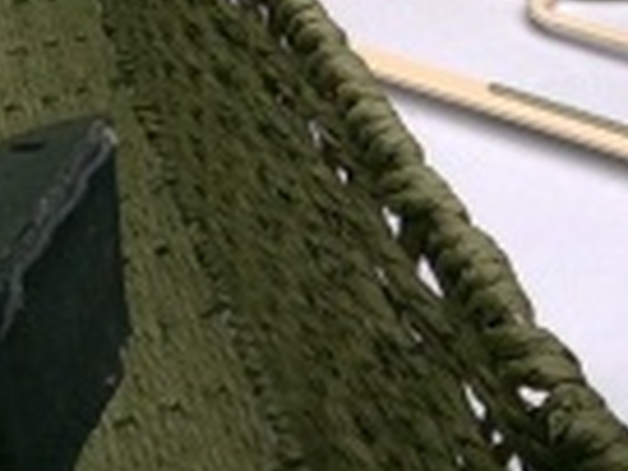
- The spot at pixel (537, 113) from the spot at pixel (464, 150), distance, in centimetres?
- 2.9 centimetres
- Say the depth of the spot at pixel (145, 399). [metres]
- 0.242 metres
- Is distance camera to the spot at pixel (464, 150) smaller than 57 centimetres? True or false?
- true
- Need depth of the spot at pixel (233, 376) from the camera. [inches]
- 9.7 inches
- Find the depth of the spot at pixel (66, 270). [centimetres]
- 8.8 centimetres
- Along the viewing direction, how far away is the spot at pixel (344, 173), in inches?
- 6.2 inches
